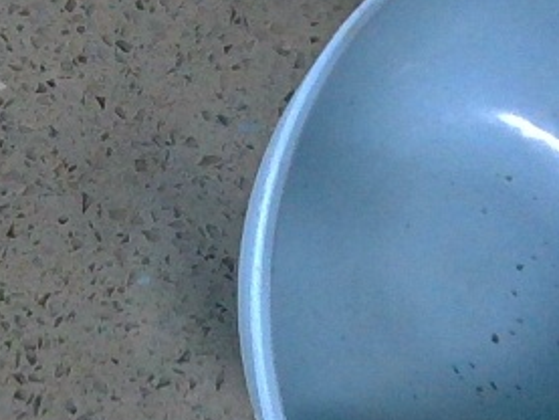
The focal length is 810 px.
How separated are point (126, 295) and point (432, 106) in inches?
3.07

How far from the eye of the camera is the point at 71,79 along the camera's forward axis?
6.51 inches

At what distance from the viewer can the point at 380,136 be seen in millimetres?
177

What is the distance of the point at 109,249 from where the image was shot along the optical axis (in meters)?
0.166

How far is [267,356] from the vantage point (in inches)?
4.54

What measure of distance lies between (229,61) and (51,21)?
0.040m

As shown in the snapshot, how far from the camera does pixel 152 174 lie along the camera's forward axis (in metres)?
0.170

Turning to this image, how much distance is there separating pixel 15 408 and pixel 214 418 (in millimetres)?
41

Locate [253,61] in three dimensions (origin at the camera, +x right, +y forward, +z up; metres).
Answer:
(-0.006, 0.181, 0.034)

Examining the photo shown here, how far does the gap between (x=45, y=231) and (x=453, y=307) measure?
9.3cm

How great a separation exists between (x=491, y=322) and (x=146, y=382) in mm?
80

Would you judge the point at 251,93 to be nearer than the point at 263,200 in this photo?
No

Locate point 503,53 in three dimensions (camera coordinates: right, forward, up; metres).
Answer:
(0.047, 0.176, 0.034)

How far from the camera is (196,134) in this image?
0.174 m

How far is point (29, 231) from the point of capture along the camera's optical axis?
6.31 inches

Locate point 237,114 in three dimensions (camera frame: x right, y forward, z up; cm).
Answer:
(-1.0, 17.8, 2.1)

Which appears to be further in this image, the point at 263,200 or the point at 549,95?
the point at 549,95

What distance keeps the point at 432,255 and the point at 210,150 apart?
56 millimetres

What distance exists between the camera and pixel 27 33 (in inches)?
6.41

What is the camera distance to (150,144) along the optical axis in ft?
0.559
